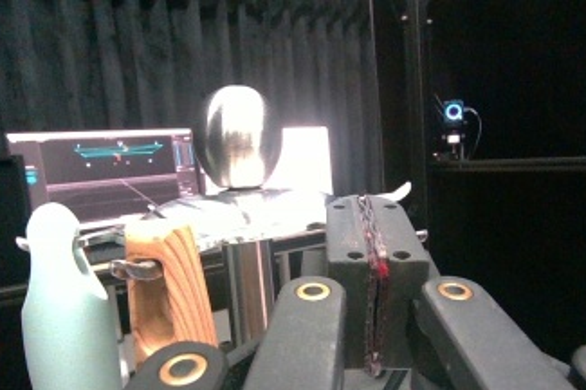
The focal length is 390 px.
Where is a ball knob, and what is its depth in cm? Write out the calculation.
Location: (237, 136)
Endpoints: (238, 85), (238, 188)
Size in pixels = 188 - 85 = 103 px
Physical size: about 3.4 cm
Distance from the camera = focal length * physical size / size in pixels = 390 * 3.4 / 103 = 12.9 cm
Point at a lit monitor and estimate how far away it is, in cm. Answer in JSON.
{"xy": [105, 170], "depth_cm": 141.7}
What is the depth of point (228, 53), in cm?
207.6
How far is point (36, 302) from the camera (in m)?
0.119
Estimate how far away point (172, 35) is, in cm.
194.8
